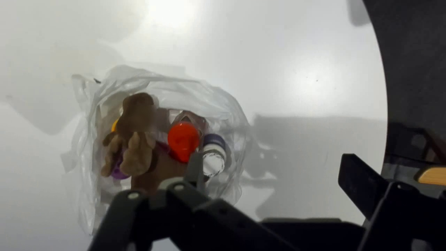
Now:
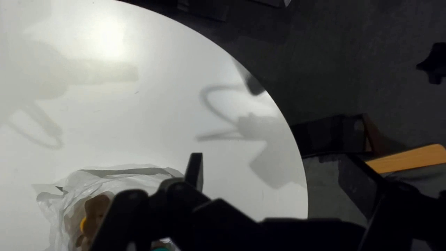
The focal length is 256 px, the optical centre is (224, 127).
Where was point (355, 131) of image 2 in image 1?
[410, 147]
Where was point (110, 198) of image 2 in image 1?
[154, 103]
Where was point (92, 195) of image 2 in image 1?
[134, 90]
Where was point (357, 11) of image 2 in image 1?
out of view
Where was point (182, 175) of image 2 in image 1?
[239, 105]
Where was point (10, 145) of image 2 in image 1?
[57, 13]
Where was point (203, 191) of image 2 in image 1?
[258, 134]
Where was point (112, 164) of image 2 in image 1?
[163, 68]
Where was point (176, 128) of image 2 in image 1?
[248, 43]
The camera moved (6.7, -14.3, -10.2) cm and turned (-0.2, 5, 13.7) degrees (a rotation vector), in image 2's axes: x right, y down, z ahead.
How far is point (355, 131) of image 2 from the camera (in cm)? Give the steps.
In image 1: (410, 147)
Lens distortion: small
With the camera's turn undone = (410, 147) rotated by (0.2, -5, -13.7) degrees = (377, 105)
Parallax in y = 105 - 131 = -26 px
Pixels from centre = 105 - 127 = -22 px
Depth = (focal length · move down - pixels from centre · move ahead) / parallax = (256 · (-14.3) - (-22) · (-10.2)) / (-26) = (-3660.8 - 224.4) / (-26) = -3885.2 / (-26) = 149.4 cm
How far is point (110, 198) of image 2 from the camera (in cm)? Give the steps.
In image 1: (154, 103)
Lens distortion: small
With the camera's turn undone = (154, 103) rotated by (0.2, -5, -13.7) degrees = (126, 122)
Parallax in y = 122 - 198 = -76 px
Pixels from centre = 122 - 127 = -5 px
Depth = (focal length · move down - pixels from centre · move ahead) / parallax = (256 · (-14.3) - (-5) · (-10.2)) / (-76) = (-3660.8 - 51) / (-76) = -3711.8 / (-76) = 48.8 cm
